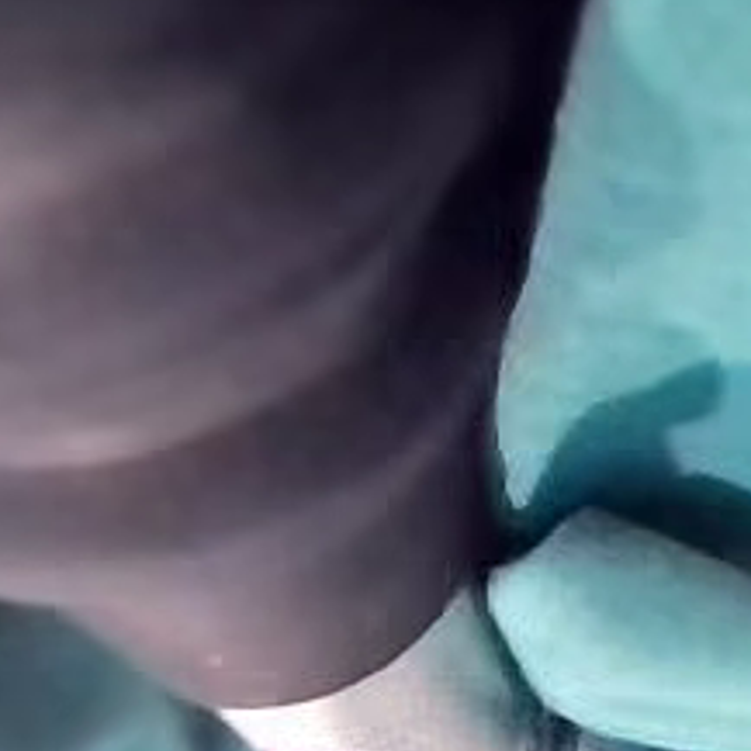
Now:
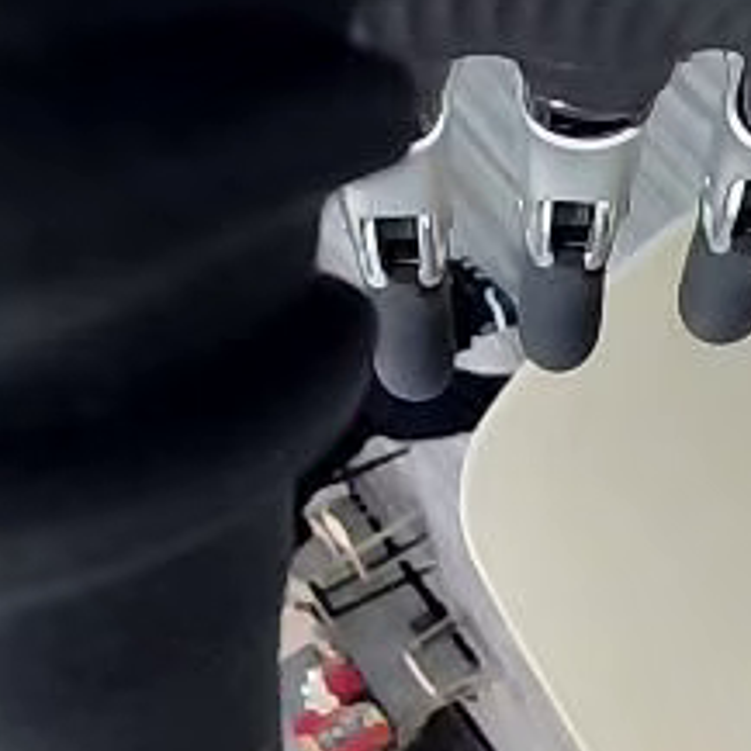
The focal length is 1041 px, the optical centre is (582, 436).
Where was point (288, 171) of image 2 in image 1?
on the gripper
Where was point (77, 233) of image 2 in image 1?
on the gripper
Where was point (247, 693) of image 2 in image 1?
on the gripper
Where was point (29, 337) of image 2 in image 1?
on the gripper
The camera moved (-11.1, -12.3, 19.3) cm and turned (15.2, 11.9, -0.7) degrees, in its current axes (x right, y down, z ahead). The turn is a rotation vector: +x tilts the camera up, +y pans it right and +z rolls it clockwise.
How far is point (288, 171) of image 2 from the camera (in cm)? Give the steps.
Match in image 1: it moves with the camera, so can't triangulate
Depth by eye: about 5.5 cm
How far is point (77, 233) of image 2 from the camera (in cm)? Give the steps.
Match in image 1: it moves with the camera, so can't triangulate
Depth by eye: about 4.7 cm
